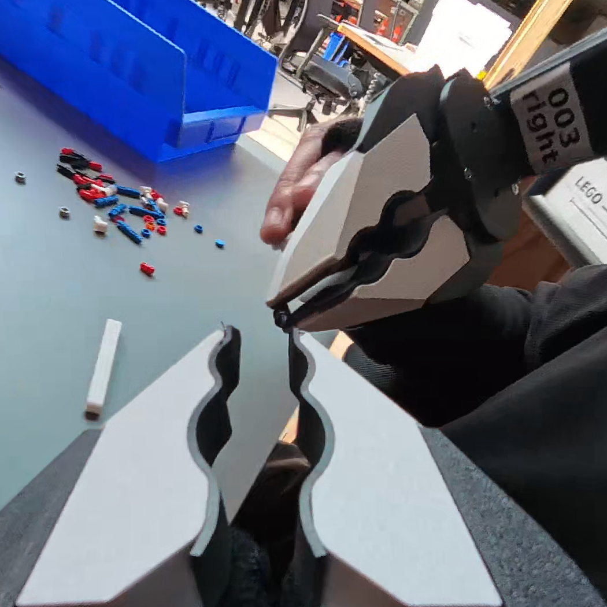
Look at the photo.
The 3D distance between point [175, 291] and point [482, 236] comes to 21.1 cm.
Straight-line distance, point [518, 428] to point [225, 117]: 41.9 cm.
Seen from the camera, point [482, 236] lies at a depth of 22.6 cm.
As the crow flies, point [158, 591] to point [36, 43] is 54.9 cm.
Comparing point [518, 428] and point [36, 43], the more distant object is point [36, 43].
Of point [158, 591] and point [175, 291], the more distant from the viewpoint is point [175, 291].
